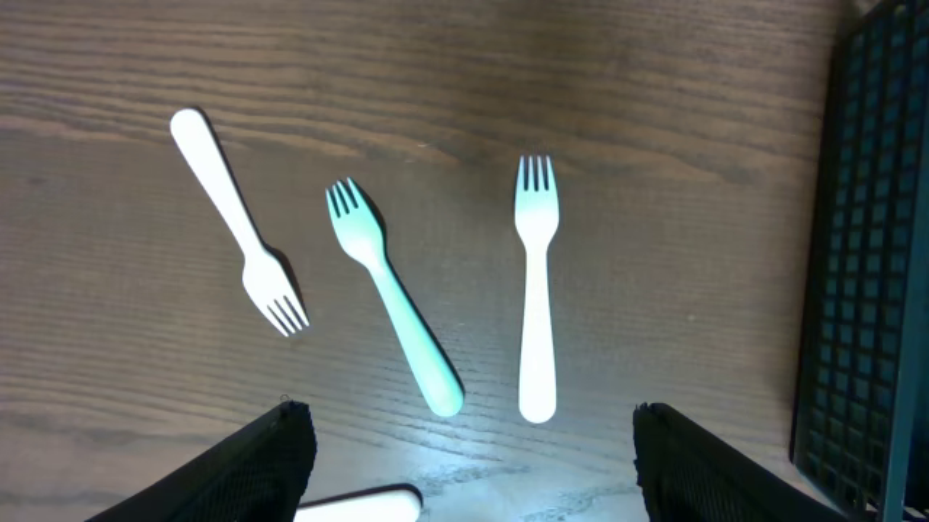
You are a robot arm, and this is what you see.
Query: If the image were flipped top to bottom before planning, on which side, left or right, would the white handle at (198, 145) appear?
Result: left
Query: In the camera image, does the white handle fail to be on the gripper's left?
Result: no
